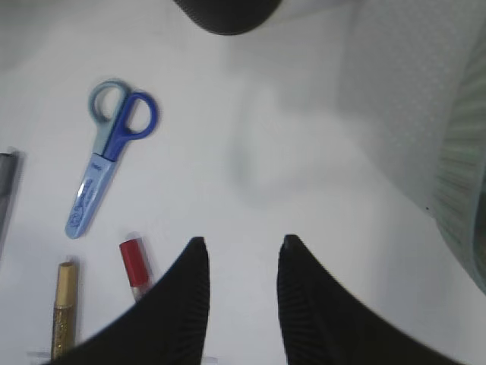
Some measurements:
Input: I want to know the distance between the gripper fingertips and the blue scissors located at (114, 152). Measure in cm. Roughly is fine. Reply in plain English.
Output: approx 19 centimetres
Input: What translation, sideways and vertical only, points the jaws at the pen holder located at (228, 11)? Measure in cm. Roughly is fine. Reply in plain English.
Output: Slide 0 centimetres to the left and 7 centimetres up.
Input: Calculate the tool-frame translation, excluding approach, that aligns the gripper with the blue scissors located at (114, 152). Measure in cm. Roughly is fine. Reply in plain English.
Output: To center the blue scissors located at (114, 152) on the tool axis, the gripper moves 9 centimetres to the left and 3 centimetres down.
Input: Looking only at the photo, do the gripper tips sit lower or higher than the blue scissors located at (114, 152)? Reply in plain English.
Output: The gripper tips are lower in the photo.
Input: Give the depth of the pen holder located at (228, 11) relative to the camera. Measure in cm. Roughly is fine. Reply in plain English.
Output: It's roughly 23 centimetres from the lens.
